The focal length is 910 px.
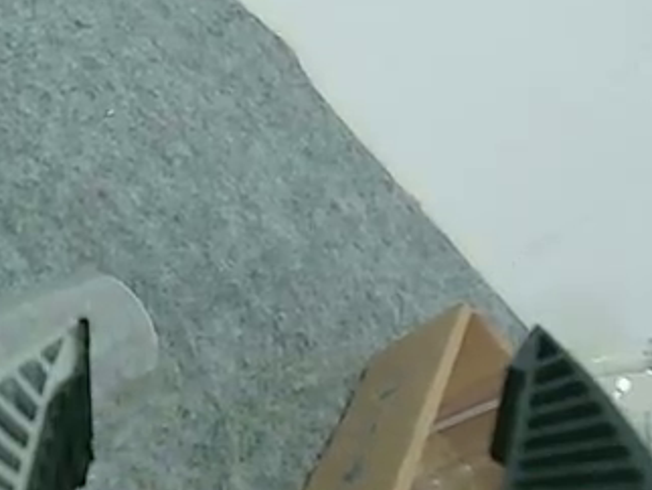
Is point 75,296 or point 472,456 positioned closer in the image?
point 75,296

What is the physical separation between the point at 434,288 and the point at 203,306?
169 millimetres

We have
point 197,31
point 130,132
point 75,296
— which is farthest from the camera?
point 197,31

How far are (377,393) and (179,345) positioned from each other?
8.3cm

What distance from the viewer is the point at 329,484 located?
1.016 ft

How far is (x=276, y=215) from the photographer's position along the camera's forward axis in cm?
40.7

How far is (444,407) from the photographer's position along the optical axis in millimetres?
388

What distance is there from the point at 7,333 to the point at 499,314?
311 millimetres

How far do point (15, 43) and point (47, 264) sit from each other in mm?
104

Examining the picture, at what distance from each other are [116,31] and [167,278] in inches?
5.14

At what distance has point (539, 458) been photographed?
99mm

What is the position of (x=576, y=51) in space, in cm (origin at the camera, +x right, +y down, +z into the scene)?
(12.0, -9.4, 46.4)

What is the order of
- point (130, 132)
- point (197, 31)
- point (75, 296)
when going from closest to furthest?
point (75, 296) < point (130, 132) < point (197, 31)

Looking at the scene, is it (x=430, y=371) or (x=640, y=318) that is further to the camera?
(x=640, y=318)

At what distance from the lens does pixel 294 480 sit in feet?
1.05

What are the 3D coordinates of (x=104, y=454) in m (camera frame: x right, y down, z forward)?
(-0.066, 0.063, 0.266)

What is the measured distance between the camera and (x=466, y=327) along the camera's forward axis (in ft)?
1.18

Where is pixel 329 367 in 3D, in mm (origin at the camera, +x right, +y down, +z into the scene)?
(1, 50, 373)

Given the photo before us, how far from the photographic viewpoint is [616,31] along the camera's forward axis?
1.491 ft

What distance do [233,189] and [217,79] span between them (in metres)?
0.07

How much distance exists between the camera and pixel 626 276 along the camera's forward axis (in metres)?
0.50

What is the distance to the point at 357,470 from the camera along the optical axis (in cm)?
30.3

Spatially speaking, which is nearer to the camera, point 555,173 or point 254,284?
point 254,284
